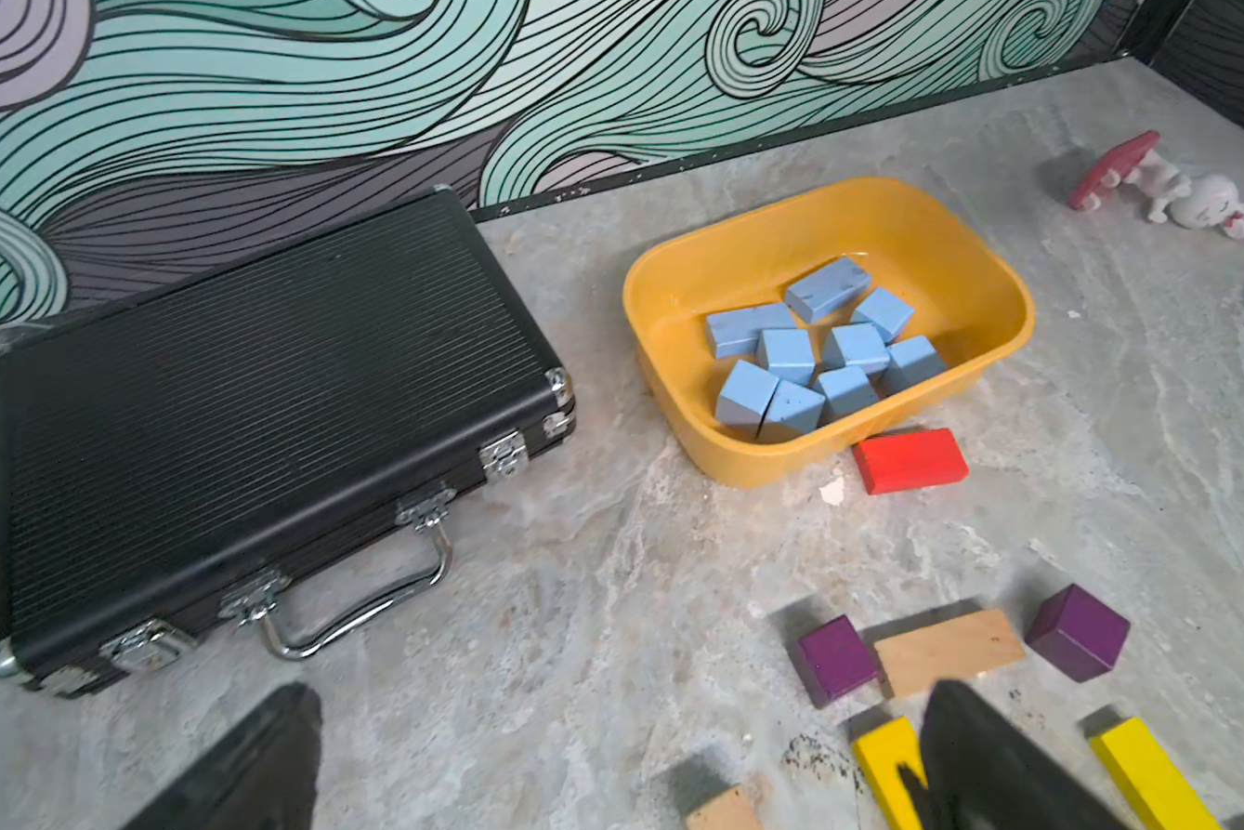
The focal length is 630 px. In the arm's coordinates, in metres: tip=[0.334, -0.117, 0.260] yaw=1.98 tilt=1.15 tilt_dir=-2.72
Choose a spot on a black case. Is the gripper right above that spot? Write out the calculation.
Black case: at (268, 412)
Where the gripper would land: (633, 825)
Error right in the image ≈ -0.204 m
Error up in the image ≈ 0.175 m
Image right, in the arm's axes = (cos(yaw), sin(yaw)) = (cos(1.98), sin(1.98)) = (-0.398, 0.917)
Image up, in the arm's axes = (-sin(yaw), cos(yaw)) = (-0.917, -0.398)
Move = error right × image right + error up × image up = -0.204 × (-0.398, 0.917) + 0.175 × (-0.917, -0.398) = (-0.079, -0.257) m
Target = tip + move = (0.334, -0.117) + (-0.079, -0.257) = (0.255, -0.374) m
Distance to move = √((-0.079)² + (-0.257)²) = 0.269 m
Lined up (within 0.02 m)? 0.269 ≥ 0.02, so no
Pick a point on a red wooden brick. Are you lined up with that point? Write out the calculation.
Red wooden brick: at (906, 462)
Where the gripper would land: (633, 825)
Error right in the image ≈ 0.171 m
Error up in the image ≈ 0.170 m
Image right, in the arm's axes = (cos(yaw), sin(yaw)) = (cos(1.98), sin(1.98)) = (-0.398, 0.917)
Image up, in the arm's axes = (-sin(yaw), cos(yaw)) = (-0.917, -0.398)
Move = error right × image right + error up × image up = 0.171 × (-0.398, 0.917) + 0.170 × (-0.917, -0.398) = (-0.224, 0.089) m
Target = tip + move = (0.334, -0.117) + (-0.224, 0.089) = (0.110, -0.028) m
Distance to move = √((-0.224)² + 0.089²) = 0.241 m
Lined up (within 0.02 m)? 0.241 ≥ 0.02, so no
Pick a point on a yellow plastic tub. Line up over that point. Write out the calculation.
Yellow plastic tub: at (733, 264)
Where the gripper would land: (633, 825)
Error right in the image ≈ 0.078 m
Error up in the image ≈ 0.318 m
Image right, in the arm's axes = (cos(yaw), sin(yaw)) = (cos(1.98), sin(1.98)) = (-0.398, 0.917)
Image up, in the arm's axes = (-sin(yaw), cos(yaw)) = (-0.917, -0.398)
Move = error right × image right + error up × image up = 0.078 × (-0.398, 0.917) + 0.318 × (-0.917, -0.398) = (-0.323, -0.055) m
Target = tip + move = (0.334, -0.117) + (-0.323, -0.055) = (0.011, -0.172) m
Distance to move = √((-0.323)² + (-0.055)²) = 0.328 m
Lined up before moving (within 0.02 m)? 0.328 ≥ 0.02, so no
